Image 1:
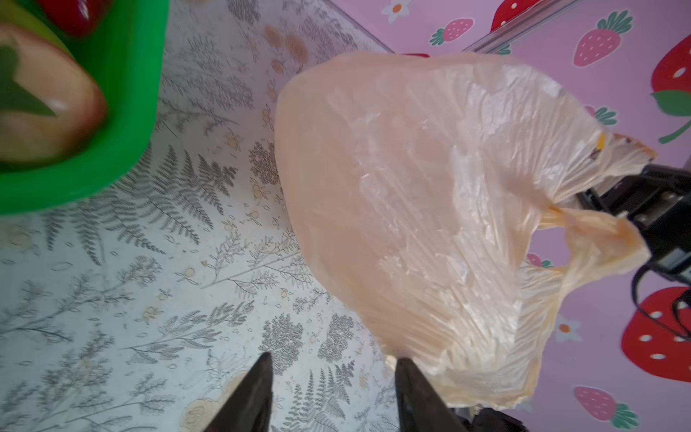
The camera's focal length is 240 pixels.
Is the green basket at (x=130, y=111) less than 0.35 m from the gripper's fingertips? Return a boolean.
true
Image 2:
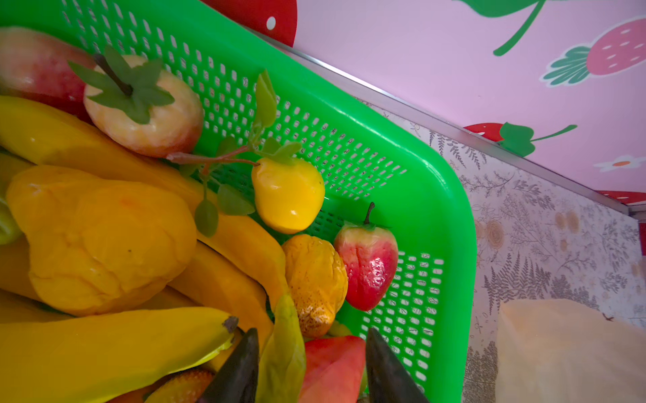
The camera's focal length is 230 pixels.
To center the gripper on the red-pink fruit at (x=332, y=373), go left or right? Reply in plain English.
The red-pink fruit at (x=332, y=373) lies to the gripper's right.
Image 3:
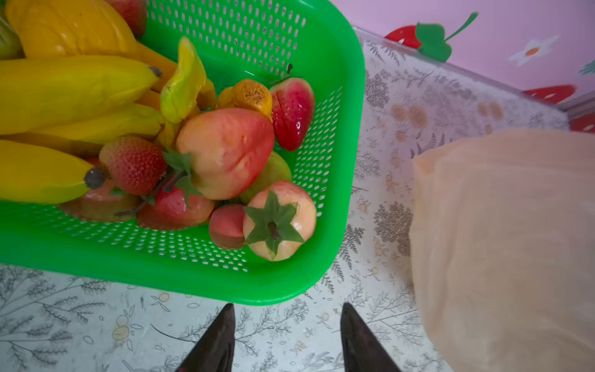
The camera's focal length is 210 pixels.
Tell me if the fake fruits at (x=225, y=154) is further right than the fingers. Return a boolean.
false
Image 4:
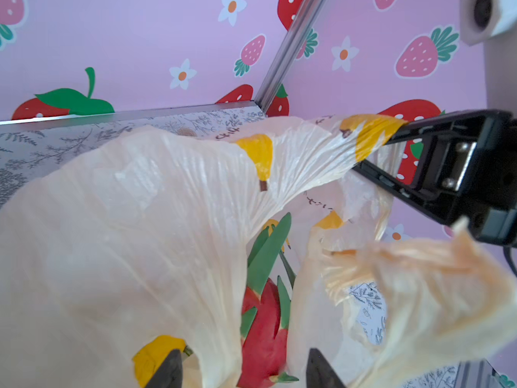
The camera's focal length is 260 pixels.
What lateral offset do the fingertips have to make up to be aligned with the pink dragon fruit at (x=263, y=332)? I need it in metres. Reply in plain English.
The off-center distance of the pink dragon fruit at (x=263, y=332) from the gripper centerline is 0.021 m to the right.
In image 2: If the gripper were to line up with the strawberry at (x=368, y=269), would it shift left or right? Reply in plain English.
To line up with the strawberry at (x=368, y=269), the gripper must shift right.
